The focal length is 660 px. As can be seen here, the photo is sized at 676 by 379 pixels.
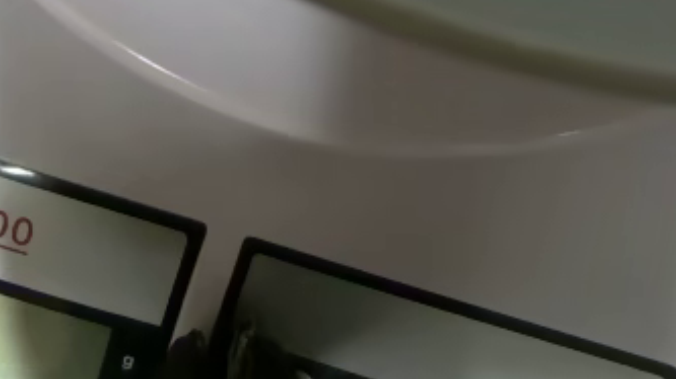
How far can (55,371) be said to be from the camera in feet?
0.305

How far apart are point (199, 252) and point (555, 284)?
0.164 ft

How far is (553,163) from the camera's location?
0.096m

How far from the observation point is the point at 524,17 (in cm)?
8.9

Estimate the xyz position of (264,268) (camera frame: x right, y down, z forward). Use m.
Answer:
(-0.011, 0.011, 0.093)

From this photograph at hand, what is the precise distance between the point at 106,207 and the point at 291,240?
2.6cm

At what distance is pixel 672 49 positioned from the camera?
91 mm

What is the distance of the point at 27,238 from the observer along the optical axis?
0.087m

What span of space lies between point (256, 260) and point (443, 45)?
0.038 m

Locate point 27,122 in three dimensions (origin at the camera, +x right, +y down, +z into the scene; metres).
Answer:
(-0.042, -0.009, 0.083)

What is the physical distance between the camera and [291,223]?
9.2cm

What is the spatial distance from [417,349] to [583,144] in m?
0.037

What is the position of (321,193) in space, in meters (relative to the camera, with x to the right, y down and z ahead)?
(-0.003, 0.000, 0.092)

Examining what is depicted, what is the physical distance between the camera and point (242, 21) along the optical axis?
8.3 cm

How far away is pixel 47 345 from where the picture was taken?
0.301 feet

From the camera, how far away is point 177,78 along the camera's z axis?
3.33 inches
